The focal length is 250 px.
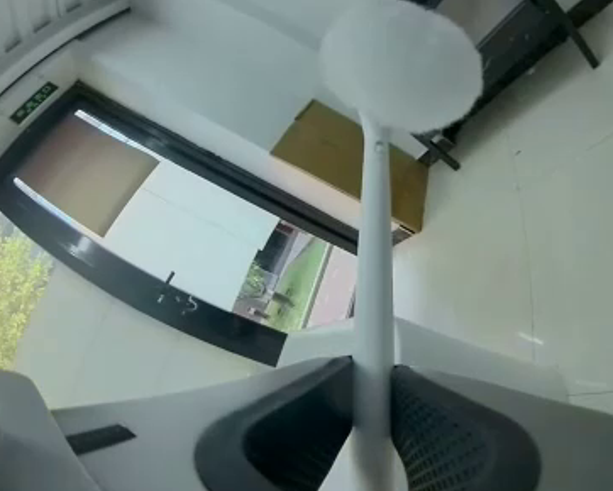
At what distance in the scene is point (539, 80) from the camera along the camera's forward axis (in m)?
0.867

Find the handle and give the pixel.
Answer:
(375,270)

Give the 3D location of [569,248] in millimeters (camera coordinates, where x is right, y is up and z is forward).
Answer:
(814, -18, 530)

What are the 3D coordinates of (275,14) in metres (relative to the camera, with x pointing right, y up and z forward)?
(-0.312, 1.555, 1.419)

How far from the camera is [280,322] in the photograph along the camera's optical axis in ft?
5.147

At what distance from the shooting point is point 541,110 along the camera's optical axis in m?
0.814

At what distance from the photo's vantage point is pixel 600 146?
476 mm

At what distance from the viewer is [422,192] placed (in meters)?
1.640

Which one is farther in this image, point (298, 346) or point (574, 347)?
point (298, 346)

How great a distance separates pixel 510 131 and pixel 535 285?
91.8cm

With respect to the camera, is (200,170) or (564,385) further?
(200,170)

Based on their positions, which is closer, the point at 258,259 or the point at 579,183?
the point at 579,183

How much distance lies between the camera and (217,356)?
134.9 cm

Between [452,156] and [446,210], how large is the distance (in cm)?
49.0

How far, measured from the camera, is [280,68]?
158.5cm

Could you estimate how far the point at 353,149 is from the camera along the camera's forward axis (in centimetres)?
160.7

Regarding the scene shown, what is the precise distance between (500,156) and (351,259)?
3.979 feet

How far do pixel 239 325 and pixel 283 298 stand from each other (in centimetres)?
33.5
